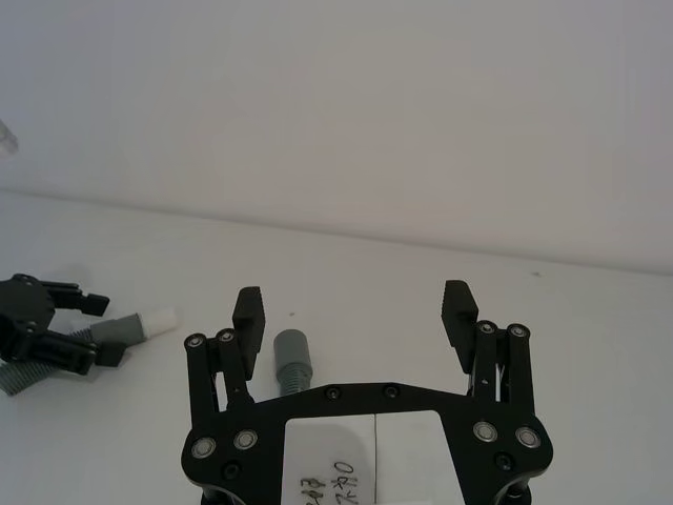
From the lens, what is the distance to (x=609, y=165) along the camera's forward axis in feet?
1.338

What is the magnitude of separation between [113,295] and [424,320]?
0.307 meters

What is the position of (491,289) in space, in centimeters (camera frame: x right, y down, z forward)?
(16.1, 3.9, 43.5)

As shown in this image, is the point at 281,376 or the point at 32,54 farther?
the point at 32,54

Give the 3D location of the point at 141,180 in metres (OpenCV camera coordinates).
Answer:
(-0.253, -0.093, 0.528)

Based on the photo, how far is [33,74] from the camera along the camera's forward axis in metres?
0.474

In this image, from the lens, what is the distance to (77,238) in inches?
19.26

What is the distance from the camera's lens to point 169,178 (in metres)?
0.518

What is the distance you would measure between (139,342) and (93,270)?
0.131 meters

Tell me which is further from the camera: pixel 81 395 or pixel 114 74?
pixel 114 74

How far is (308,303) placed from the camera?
404 mm

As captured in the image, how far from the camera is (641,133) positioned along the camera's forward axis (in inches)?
15.18

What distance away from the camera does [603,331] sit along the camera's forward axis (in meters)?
0.391

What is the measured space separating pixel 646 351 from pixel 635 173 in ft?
0.571

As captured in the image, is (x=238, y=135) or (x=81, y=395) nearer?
(x=81, y=395)

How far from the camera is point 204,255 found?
0.470 meters

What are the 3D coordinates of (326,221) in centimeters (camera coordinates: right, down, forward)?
(-1.5, -3.8, 50.6)

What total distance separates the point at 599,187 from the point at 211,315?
0.410 meters

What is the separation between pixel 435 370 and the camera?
34.1 centimetres

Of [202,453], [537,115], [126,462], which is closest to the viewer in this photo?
[202,453]

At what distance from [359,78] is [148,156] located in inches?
10.95

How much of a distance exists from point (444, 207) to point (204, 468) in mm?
409

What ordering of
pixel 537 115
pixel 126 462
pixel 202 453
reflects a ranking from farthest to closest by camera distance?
pixel 537 115, pixel 126 462, pixel 202 453
